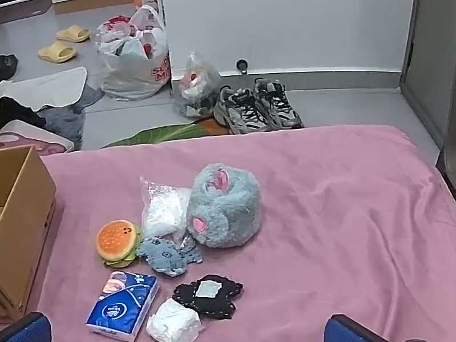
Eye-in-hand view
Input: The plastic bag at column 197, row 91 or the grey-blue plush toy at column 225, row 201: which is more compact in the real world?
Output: The grey-blue plush toy
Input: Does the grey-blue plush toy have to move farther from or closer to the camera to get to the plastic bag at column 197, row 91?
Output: Farther
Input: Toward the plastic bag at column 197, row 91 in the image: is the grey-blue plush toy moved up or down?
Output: Up
